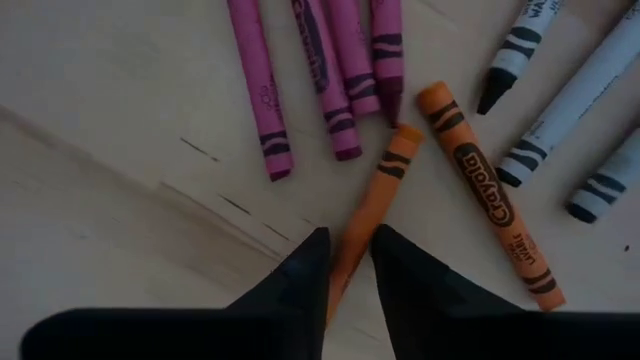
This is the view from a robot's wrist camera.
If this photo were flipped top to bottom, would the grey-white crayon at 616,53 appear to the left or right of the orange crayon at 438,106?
right

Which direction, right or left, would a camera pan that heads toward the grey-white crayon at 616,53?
right

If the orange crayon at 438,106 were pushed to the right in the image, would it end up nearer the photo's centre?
no

